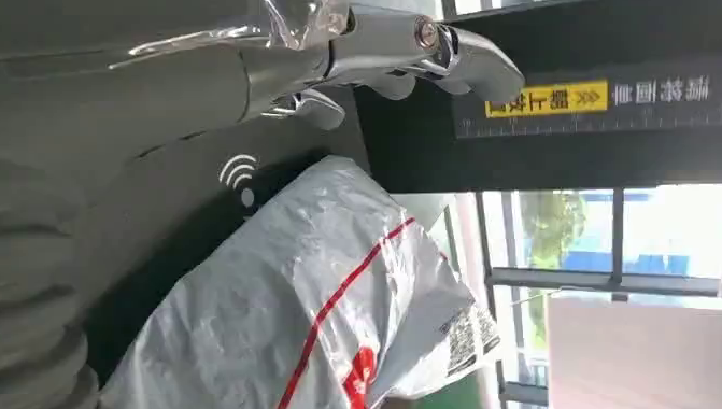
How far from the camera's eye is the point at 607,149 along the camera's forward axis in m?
0.337

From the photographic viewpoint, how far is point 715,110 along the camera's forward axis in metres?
0.294

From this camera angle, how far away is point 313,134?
381mm

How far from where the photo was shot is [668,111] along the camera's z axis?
307 mm

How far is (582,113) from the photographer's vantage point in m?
0.336

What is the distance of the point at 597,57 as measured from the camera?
317mm

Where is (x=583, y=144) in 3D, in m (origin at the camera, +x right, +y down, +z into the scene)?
(0.170, -0.046, 0.345)

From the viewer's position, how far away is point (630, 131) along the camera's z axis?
32.5 centimetres

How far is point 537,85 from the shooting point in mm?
344

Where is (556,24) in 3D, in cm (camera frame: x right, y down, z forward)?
(13.9, -12.8, 32.1)

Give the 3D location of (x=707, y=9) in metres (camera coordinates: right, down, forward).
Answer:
(0.217, -0.123, 0.275)

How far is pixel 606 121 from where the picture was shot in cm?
33.0
